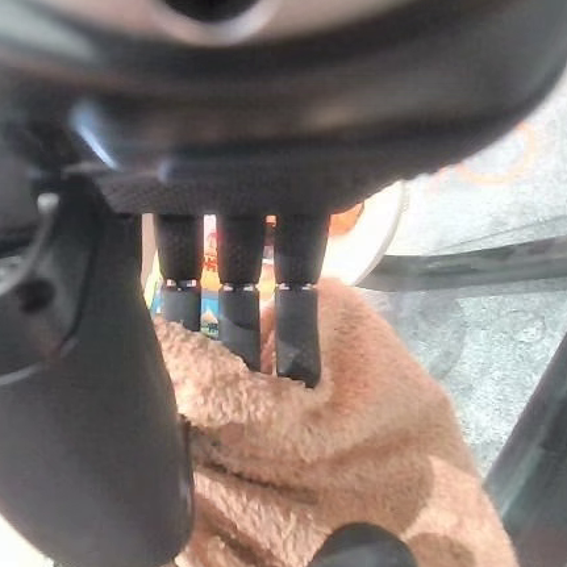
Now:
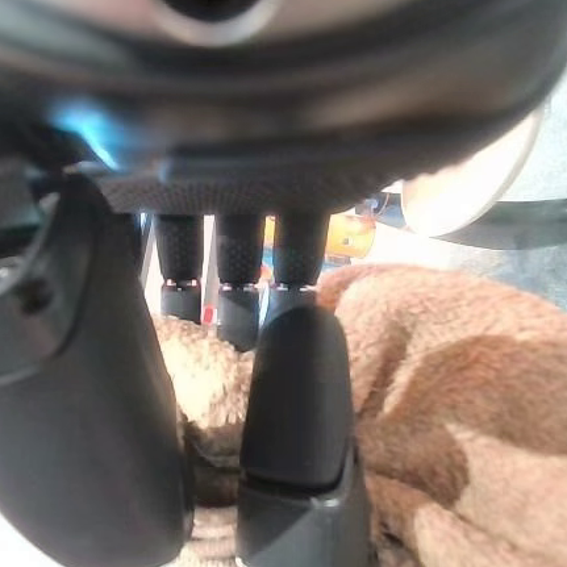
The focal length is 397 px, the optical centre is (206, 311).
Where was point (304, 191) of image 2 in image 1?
on the gripper
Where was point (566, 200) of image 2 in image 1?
[429, 257]
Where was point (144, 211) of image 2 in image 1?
on the gripper
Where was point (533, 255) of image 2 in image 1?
[407, 298]
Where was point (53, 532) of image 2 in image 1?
on the gripper
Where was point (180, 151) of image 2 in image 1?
on the gripper
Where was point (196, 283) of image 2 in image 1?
on the gripper
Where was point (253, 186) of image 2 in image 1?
on the gripper
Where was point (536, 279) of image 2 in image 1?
[409, 319]
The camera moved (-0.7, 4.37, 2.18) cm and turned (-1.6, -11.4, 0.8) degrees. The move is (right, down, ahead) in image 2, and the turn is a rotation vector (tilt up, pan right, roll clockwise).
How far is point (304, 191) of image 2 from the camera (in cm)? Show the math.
Same point in image 1: it moves with the camera, so can't triangulate
Depth: about 7.0 cm
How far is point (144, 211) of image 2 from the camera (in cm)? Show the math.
Same point in image 1: it moves with the camera, so can't triangulate
Depth: about 7.9 cm
